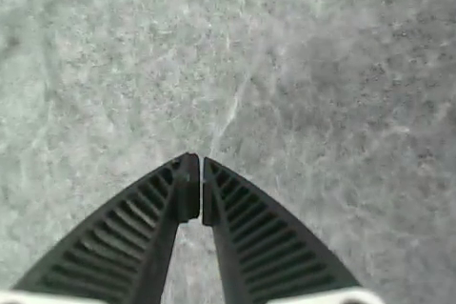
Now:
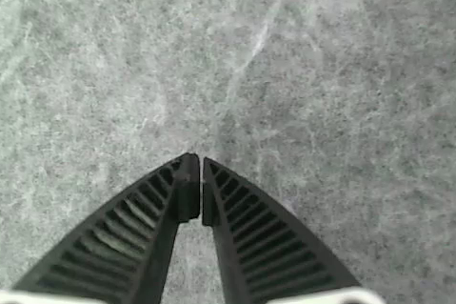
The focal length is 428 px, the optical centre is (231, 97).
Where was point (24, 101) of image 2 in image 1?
[51, 162]
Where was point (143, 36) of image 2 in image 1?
[142, 106]
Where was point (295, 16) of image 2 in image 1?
[259, 86]
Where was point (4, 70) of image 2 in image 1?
[33, 138]
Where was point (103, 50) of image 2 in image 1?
[112, 119]
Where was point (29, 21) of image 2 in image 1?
[51, 99]
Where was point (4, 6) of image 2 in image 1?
[29, 86]
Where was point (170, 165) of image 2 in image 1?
on the gripper
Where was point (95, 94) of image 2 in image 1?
[108, 154]
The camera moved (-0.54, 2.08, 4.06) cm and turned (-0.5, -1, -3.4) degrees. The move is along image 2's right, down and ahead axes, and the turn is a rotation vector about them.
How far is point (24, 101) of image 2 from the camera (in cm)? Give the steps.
Same point in image 1: (51, 162)
Lens distortion: small
Without the rotation = (51, 162) rotated by (0.5, 1, 3.4) degrees = (57, 147)
Shift in y = 147 - 101 = 46 px
Pixels from centre = 147 - 97 = 50 px
Depth = (focal length * move down - pixels from centre * move ahead) / shift = (428 * 2.08 - 50 * 4.06) / 46 = (890.24 - 203) / 46 = 687.24 / 46 = 14.9 cm
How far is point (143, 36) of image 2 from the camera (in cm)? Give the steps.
Same point in image 1: (142, 106)
Lens distortion: small
Without the rotation = (142, 106) rotated by (0.5, 1, 3.4) degrees = (150, 97)
Shift in y = 97 - 36 = 61 px
Pixels from centre = 97 - 97 = 0 px
Depth = (focal length * move down - pixels from centre * move ahead) / shift = (428 * 2.08 - 0 * 4.06) / 61 = (890.24 - 0) / 61 = 890.24 / 61 = 14.6 cm
